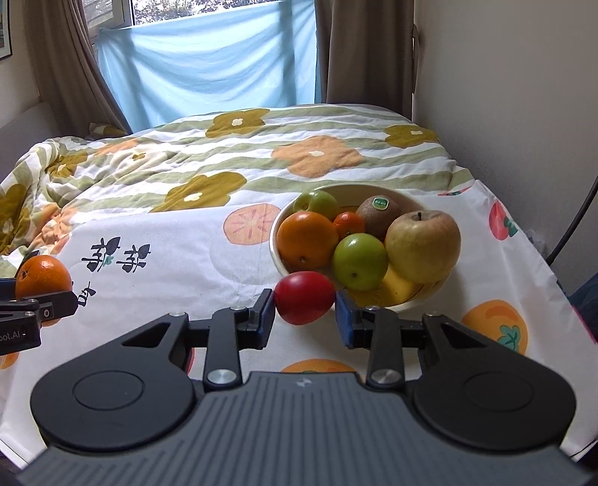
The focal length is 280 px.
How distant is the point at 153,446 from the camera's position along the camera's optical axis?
0.108ft

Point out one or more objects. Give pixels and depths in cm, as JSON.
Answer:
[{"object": "small red tomato", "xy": [305, 302], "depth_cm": 13.1}, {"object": "cream bowl", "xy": [278, 257], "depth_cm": 27.0}, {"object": "white cloth", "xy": [179, 254], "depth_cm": 32.6}]

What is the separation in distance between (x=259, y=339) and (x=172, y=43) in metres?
1.682

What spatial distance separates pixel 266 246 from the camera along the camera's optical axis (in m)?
0.332

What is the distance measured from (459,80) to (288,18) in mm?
940

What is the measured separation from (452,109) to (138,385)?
130.1cm

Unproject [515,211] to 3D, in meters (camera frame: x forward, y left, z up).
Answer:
(0.742, -0.724, 0.068)

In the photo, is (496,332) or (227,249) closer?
(496,332)

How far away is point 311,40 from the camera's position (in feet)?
4.206

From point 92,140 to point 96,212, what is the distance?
3.009 feet

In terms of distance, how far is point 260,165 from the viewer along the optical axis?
0.835 m

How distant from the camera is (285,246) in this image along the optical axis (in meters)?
0.271

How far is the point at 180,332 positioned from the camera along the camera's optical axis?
79 mm

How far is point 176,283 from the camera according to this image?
293mm

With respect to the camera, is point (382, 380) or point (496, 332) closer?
point (382, 380)

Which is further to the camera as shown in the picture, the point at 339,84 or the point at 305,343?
the point at 339,84

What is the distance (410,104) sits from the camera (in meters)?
1.320

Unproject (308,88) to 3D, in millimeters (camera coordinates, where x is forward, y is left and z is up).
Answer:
(1471, -35, 828)
